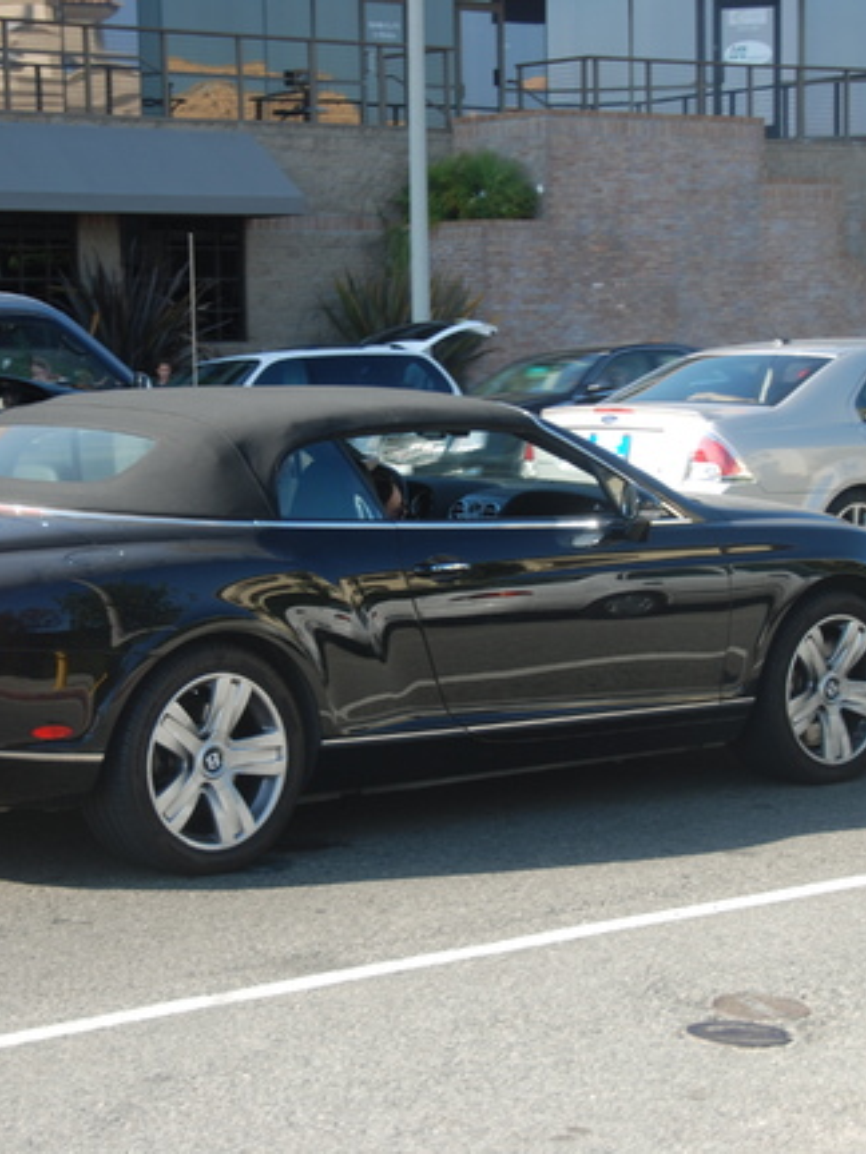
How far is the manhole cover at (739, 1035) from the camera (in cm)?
502.7
